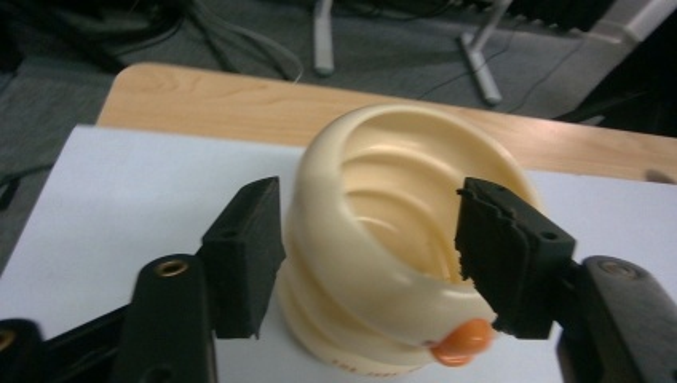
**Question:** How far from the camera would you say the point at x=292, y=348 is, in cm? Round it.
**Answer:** 17 centimetres

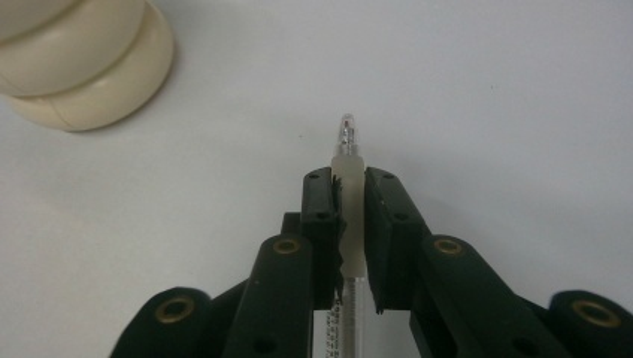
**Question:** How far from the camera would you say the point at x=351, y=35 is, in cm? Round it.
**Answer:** 21 centimetres

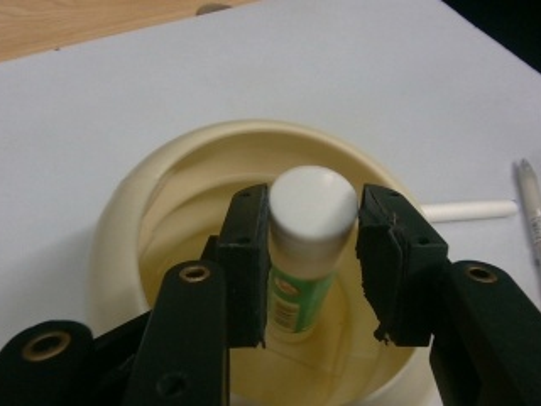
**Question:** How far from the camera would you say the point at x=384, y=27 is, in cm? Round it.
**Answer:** 36 centimetres

